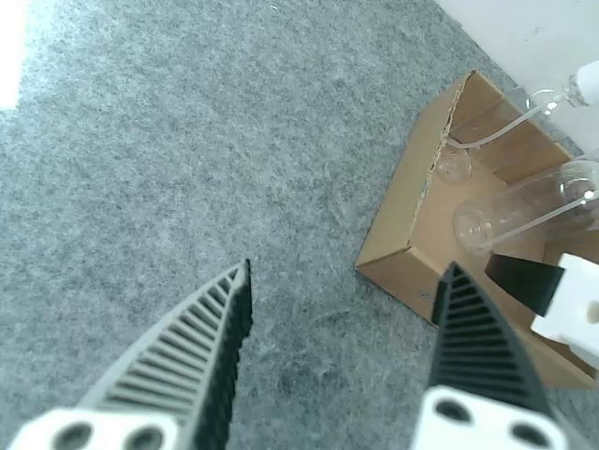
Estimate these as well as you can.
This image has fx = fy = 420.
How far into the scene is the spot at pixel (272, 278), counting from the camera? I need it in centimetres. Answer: 25.0
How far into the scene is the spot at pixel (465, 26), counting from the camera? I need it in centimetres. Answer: 43.5
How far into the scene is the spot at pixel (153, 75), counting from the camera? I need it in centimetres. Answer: 25.1
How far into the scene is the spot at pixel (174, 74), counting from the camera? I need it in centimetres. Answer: 25.8
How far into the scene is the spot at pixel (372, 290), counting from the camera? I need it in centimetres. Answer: 27.1
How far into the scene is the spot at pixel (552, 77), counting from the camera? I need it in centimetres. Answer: 43.6
